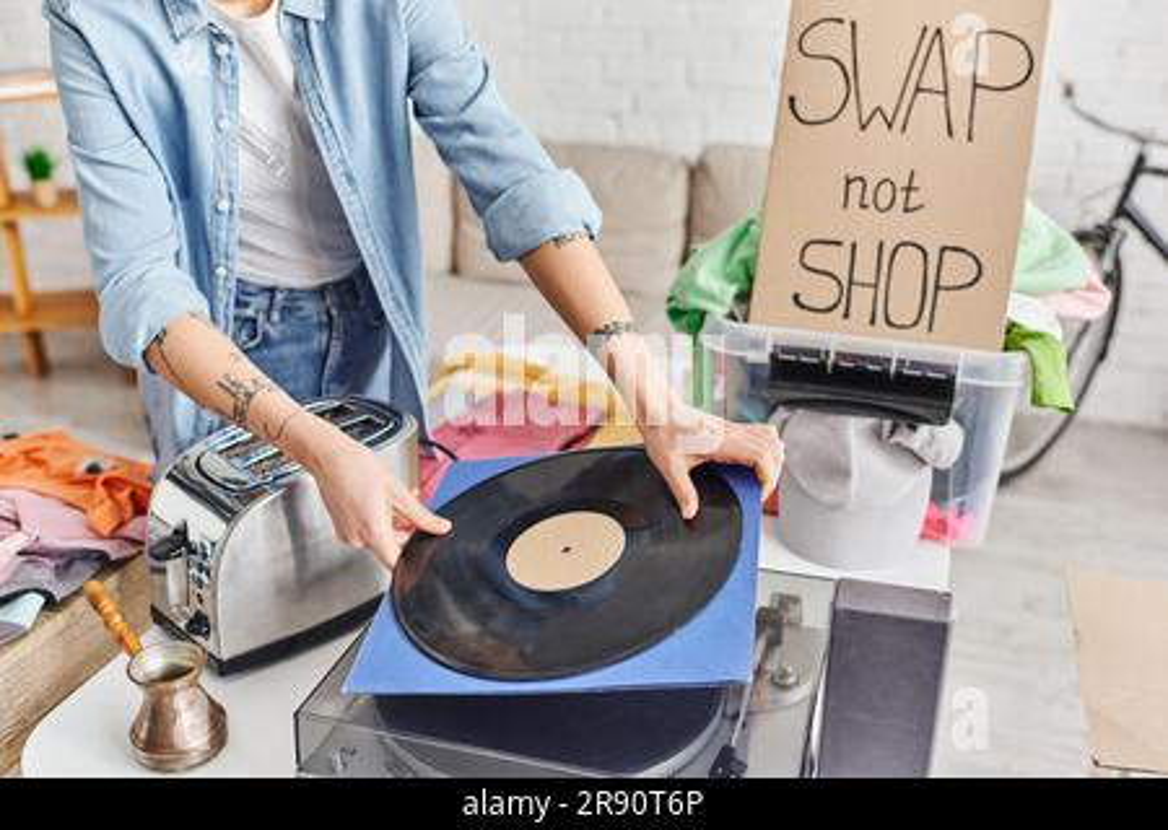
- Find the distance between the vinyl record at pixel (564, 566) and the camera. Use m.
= 1.49
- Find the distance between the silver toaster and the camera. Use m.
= 1.58
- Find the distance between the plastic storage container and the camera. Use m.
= 1.76
